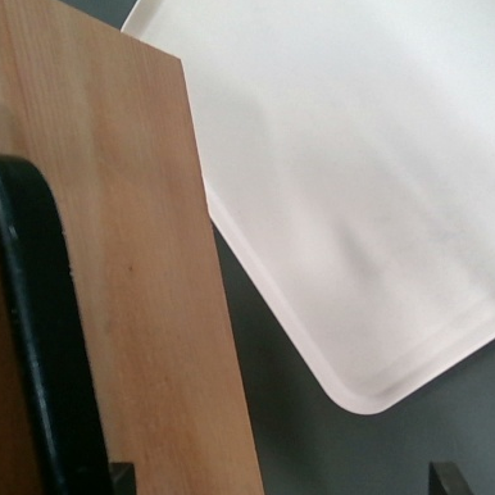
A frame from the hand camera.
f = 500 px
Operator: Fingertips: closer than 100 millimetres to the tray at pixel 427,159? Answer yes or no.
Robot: no
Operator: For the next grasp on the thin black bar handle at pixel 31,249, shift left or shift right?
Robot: left
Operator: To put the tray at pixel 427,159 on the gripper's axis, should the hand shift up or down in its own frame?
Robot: up
